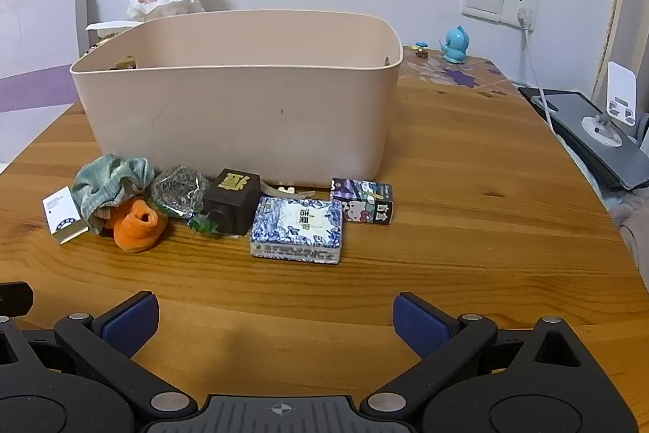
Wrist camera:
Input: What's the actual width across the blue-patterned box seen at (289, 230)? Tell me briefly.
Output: 2.5 inches
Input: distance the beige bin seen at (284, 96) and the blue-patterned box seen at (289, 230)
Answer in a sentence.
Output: That's roughly 3.7 inches.
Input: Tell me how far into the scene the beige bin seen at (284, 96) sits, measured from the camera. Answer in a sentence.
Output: Its depth is about 9.9 inches.
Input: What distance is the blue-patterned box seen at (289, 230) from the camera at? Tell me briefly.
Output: 10.1 inches.
